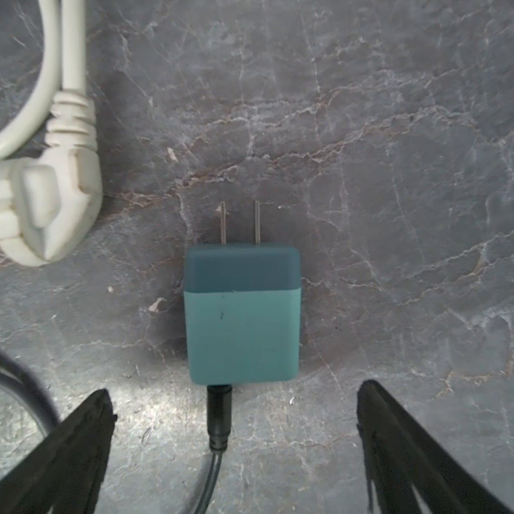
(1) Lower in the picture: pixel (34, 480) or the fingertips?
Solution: pixel (34, 480)
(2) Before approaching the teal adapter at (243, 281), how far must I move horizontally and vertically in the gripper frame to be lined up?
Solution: right by 0.4 cm / up by 3.5 cm
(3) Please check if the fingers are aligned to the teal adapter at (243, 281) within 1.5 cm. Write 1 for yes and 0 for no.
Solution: 0
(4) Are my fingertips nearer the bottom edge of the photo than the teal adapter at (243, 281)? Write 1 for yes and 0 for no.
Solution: 1
